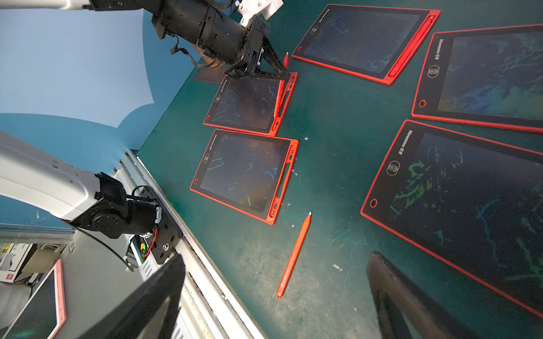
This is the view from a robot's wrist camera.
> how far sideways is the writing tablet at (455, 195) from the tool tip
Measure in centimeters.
21.5 cm right
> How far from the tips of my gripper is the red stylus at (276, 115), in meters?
roughly 0.326 m
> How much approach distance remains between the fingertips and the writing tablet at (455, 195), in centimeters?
roughly 12.2 cm
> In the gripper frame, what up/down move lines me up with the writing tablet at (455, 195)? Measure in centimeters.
4.9 cm down
